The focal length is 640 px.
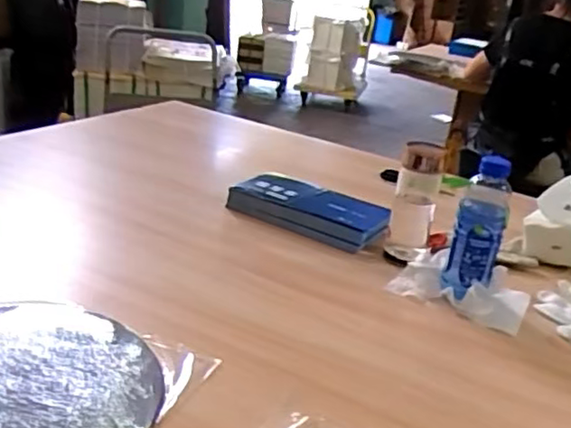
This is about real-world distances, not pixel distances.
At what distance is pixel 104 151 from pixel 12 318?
595 millimetres

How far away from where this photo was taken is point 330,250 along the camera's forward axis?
3.294 ft

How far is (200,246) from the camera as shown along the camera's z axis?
37.56 inches

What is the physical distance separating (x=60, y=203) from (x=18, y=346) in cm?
42.3

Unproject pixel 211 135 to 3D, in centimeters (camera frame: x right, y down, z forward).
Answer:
(-17.0, -18.1, 147.6)

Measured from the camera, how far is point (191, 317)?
785 millimetres

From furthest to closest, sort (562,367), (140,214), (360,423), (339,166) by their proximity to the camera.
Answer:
(339,166) > (140,214) > (562,367) > (360,423)

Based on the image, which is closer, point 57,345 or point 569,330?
point 57,345

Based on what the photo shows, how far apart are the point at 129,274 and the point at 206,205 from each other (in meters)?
0.29

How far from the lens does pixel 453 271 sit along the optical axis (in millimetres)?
901

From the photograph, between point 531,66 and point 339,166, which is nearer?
point 339,166

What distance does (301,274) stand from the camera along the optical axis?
92.2 cm

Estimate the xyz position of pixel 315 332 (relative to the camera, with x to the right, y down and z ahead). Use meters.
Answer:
(0.038, 0.147, 0.789)

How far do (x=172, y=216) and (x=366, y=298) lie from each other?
0.35 metres

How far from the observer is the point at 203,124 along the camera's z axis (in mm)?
1526

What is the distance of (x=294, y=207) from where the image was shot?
1058mm

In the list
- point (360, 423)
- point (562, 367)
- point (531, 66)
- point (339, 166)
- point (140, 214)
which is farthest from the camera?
point (531, 66)

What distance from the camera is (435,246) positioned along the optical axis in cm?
102.5

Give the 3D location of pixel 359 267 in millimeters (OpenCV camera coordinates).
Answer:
(112, 82, 970)

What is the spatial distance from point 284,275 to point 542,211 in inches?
18.75

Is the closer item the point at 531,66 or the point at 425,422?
the point at 425,422

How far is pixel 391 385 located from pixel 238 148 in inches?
32.13

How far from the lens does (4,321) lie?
0.73 metres
